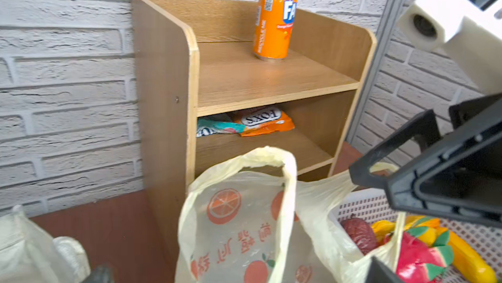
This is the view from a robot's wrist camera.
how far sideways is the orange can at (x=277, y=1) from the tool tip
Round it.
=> 7 centimetres right
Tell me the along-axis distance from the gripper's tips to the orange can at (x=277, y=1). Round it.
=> Approx. 41 centimetres
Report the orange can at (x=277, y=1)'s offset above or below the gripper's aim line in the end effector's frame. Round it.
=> 6 centimetres up
